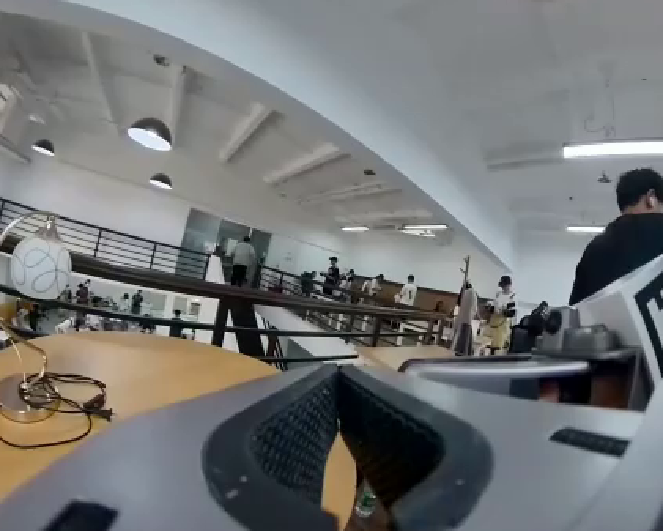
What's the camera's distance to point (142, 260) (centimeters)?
489.7
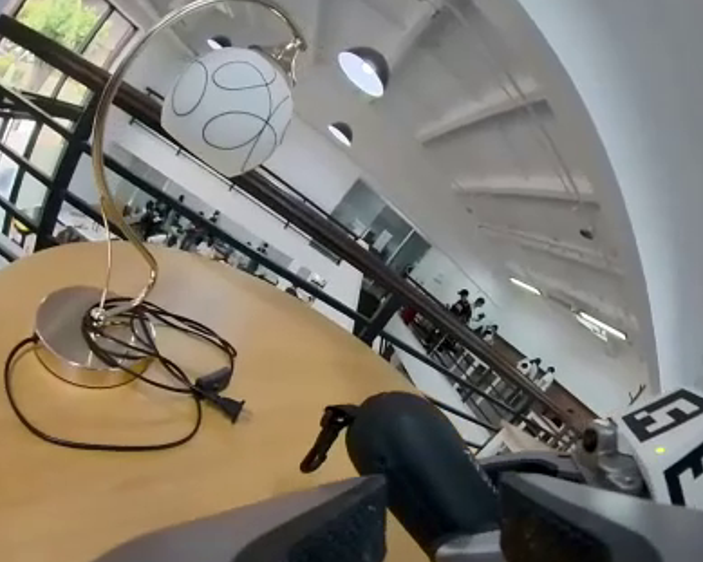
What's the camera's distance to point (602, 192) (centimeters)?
119.0
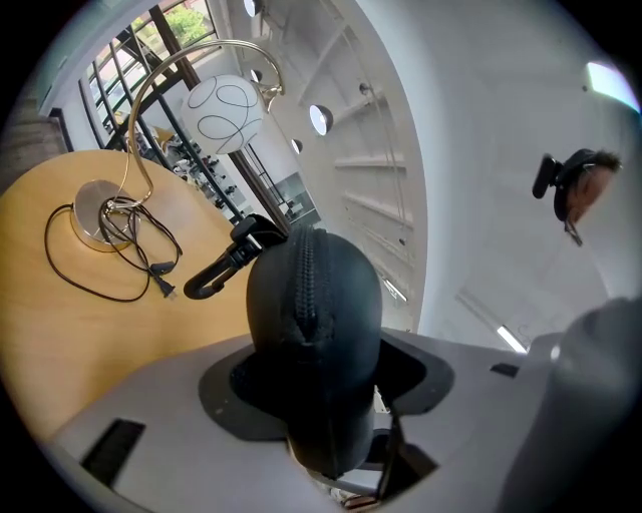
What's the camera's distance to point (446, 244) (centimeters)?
178.3
